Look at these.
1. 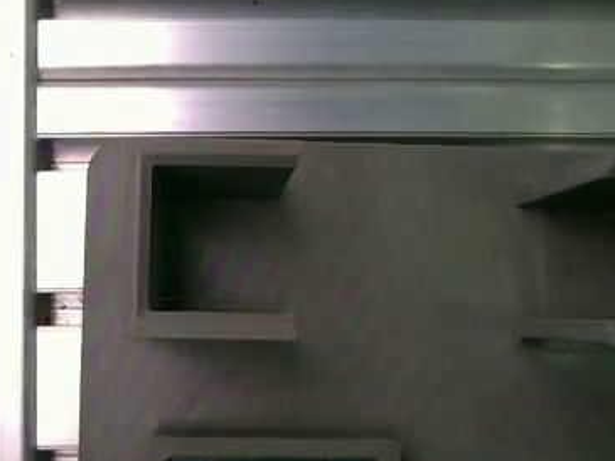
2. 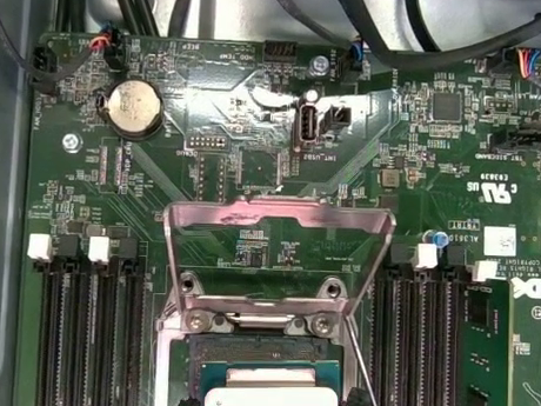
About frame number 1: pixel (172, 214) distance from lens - 162 mm
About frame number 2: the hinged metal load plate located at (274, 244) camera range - 180 mm
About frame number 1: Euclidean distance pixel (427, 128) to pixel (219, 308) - 72 mm
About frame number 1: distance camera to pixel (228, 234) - 166 mm
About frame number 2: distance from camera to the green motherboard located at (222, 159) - 182 mm
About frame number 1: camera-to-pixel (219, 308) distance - 164 mm
